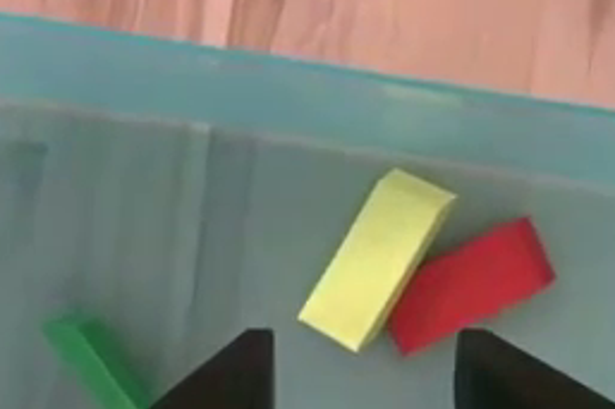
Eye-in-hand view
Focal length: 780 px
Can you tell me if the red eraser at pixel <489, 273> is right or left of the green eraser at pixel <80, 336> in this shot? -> Right.
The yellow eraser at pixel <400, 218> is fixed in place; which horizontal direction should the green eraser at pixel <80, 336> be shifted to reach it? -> Right.
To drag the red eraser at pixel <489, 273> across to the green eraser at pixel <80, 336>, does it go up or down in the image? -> Down.
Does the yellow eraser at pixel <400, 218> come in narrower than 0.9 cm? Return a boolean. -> False
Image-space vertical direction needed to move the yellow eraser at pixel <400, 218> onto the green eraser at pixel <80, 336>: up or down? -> Down.
